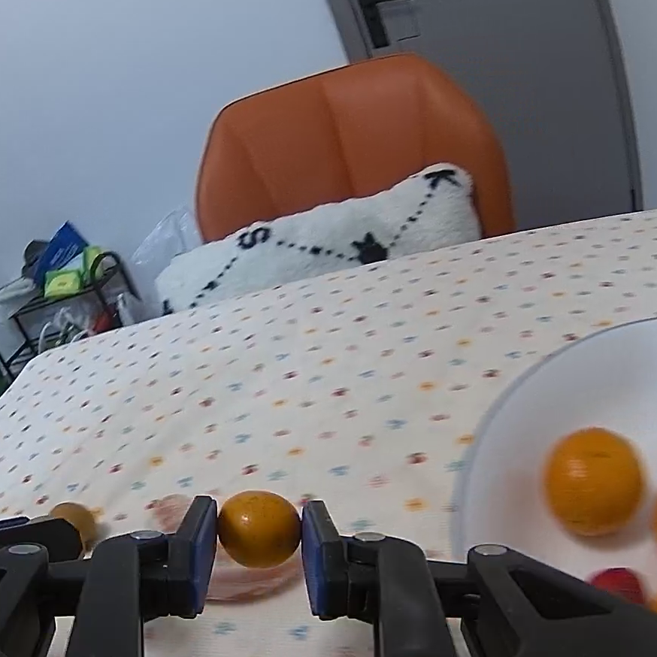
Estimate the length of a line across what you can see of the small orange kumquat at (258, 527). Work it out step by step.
Actual span ≈ 1.9 cm
Edges: (258, 490), (258, 568)
Span in the image = 568 - 490 = 78 px
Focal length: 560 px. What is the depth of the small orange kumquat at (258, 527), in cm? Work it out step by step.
Depth = focal length · actual span / span in the image = 560 · 1.9 / 78 = 13.6 cm
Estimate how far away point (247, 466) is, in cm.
29.9
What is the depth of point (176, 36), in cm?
157.1
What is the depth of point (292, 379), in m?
0.359
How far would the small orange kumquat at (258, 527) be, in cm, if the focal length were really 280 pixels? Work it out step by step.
Depth = focal length · actual span / span in the image = 280 · 1.9 / 78 = 6.8 cm
